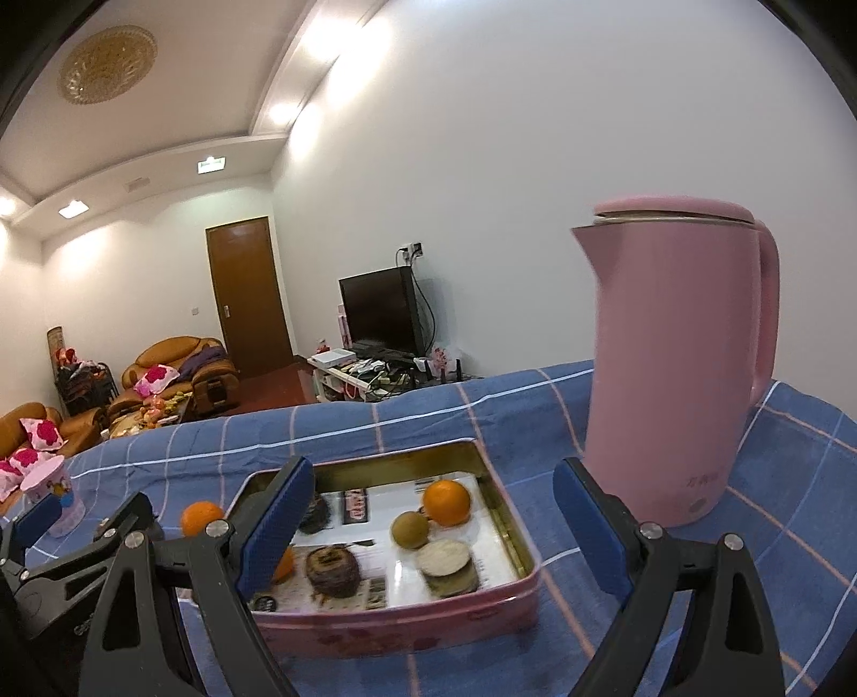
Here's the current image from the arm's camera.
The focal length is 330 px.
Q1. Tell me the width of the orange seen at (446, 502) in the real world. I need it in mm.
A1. Around 35 millimeters

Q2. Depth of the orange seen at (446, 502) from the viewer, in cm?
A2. Around 22.3 centimeters

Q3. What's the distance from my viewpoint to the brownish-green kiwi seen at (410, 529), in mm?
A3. Around 205 millimeters

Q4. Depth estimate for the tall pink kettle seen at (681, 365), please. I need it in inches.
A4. Around 5.7 inches

